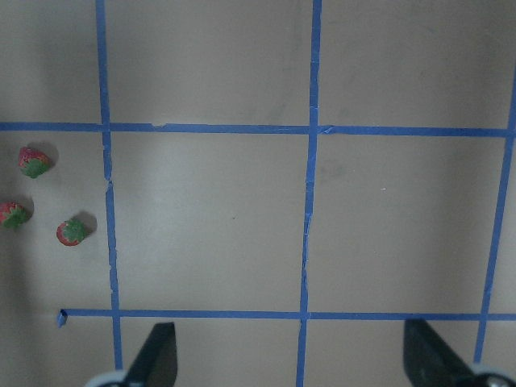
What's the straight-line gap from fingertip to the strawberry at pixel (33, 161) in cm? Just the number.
38.5

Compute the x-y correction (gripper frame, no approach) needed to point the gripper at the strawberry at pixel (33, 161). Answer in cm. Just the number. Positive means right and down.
-26.9, -6.8

